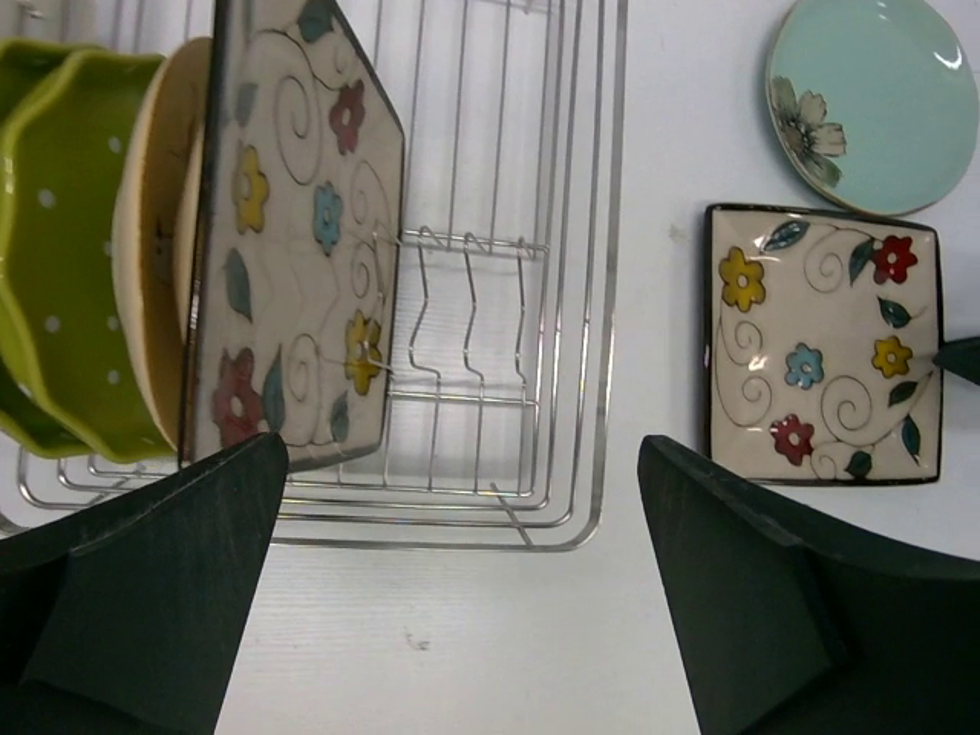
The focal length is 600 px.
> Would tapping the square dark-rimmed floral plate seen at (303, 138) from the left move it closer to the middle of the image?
yes
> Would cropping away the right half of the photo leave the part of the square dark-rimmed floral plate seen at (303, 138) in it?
yes
